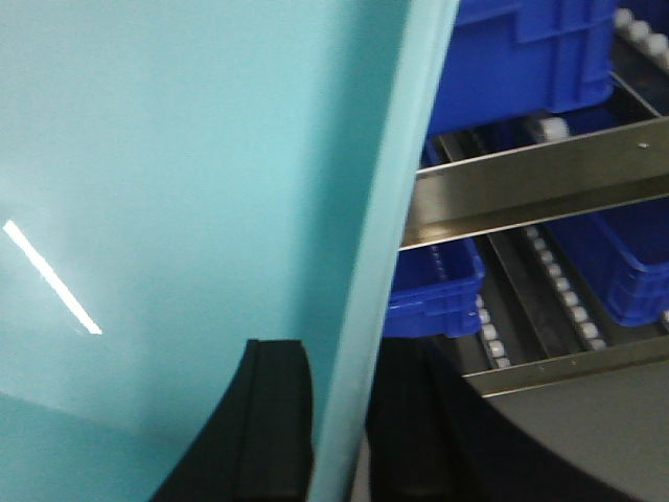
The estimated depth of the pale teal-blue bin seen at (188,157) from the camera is 17.1 centimeters.
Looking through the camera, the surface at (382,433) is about 8.3 centimeters away.
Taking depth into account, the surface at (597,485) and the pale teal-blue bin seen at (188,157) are 14.5 centimeters apart.
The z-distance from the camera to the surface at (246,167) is 16.9 centimeters.
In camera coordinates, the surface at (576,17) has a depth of 44.0 centimeters.
